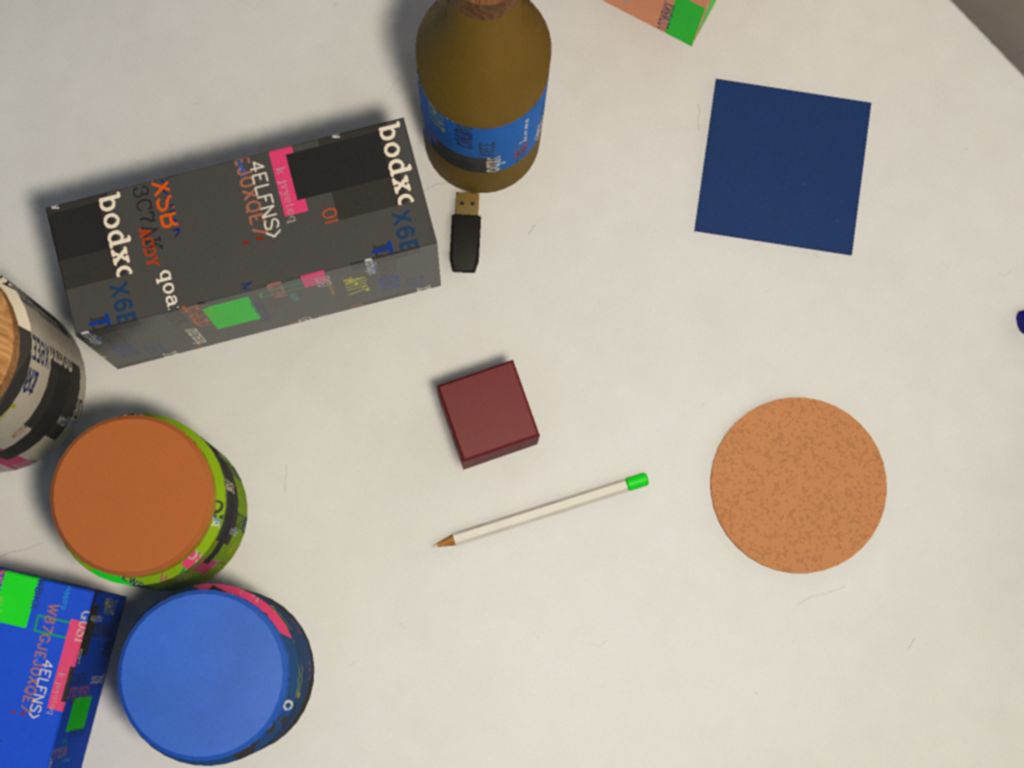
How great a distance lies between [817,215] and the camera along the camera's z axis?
0.92 meters

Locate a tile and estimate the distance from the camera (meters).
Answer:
(783,167), 0.925 meters

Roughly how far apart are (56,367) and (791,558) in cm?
36.8

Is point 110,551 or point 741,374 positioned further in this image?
point 741,374

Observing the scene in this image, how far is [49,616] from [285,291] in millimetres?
182

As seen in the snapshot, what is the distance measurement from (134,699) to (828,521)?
0.35 m

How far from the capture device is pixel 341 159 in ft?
2.70

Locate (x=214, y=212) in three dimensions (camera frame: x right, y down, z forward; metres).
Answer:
(-0.135, -0.078, 0.817)

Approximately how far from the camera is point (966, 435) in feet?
2.98

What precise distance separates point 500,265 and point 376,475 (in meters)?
0.12

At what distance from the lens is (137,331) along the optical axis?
83.2 centimetres

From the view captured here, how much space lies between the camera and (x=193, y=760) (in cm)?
77.5

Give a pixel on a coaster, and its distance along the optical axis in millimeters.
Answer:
(798, 485), 899 millimeters

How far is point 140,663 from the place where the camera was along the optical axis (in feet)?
2.56

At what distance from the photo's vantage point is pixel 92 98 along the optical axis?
92.5 centimetres

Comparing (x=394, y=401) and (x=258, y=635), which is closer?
(x=258, y=635)

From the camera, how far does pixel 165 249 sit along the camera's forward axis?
814mm

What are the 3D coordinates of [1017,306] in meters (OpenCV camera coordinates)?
(0.259, -0.040, 0.919)
